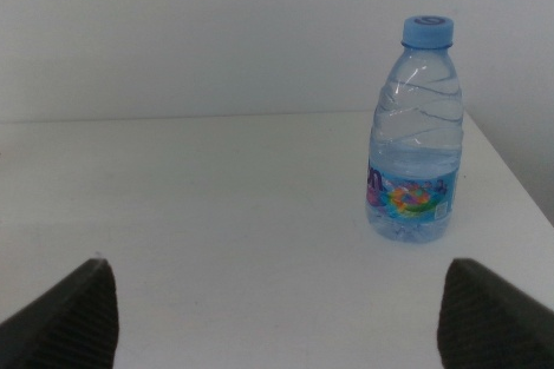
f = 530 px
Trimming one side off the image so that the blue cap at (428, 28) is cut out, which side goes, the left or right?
right
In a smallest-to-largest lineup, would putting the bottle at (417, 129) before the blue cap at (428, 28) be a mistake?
yes
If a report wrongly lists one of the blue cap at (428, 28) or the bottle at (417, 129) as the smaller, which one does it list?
the bottle
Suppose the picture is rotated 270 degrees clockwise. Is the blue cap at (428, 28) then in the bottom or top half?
top
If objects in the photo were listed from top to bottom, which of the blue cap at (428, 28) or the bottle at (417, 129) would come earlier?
the blue cap
